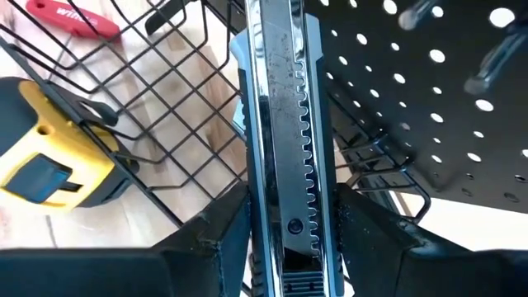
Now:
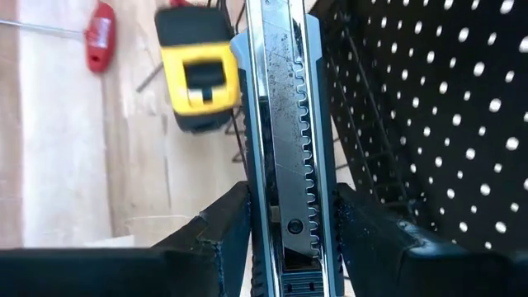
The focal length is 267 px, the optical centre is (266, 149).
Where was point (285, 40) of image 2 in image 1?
moved
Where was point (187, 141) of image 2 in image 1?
hidden
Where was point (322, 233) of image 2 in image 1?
moved
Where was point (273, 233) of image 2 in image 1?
moved
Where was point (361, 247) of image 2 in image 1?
on the gripper
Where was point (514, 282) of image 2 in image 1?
on the gripper
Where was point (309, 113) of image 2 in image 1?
moved
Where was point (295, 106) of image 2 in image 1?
moved
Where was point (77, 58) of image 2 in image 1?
out of view
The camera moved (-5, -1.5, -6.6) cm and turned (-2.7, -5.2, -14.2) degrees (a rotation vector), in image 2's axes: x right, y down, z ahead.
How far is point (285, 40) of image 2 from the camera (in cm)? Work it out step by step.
Match in image 1: it moved, so can't triangulate
Estimated depth: about 9.5 cm
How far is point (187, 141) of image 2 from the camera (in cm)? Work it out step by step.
Match in image 1: hidden, so can't triangulate
Estimated depth: about 29.8 cm
